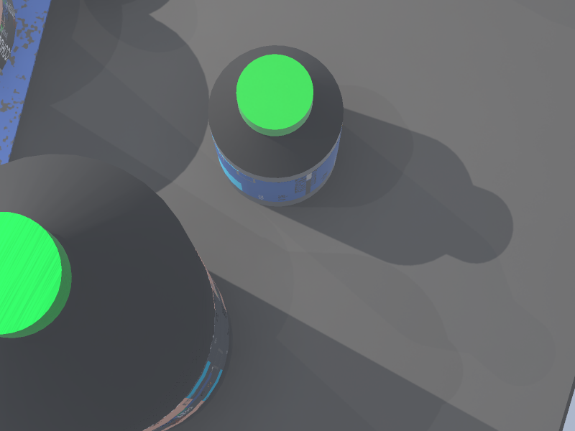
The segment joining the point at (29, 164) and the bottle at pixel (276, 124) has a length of 6 inches.
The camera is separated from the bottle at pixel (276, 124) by 22 inches.
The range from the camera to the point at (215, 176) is 26 inches.
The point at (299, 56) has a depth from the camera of 23 inches.
